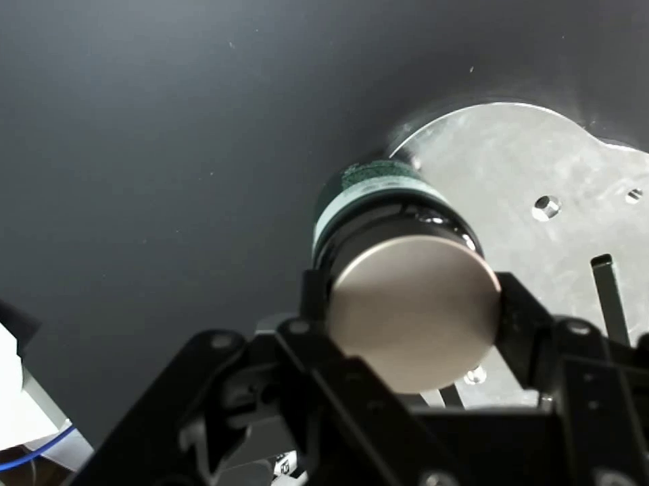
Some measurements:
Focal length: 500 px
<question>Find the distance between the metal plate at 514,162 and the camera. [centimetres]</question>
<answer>27.1</answer>
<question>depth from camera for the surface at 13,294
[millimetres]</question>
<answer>346</answer>
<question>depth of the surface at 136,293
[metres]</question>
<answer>0.342</answer>
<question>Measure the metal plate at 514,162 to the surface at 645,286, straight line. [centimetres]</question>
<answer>12.0</answer>
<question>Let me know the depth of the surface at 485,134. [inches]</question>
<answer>10.4</answer>
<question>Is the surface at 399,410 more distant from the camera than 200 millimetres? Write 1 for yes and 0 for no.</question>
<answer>0</answer>
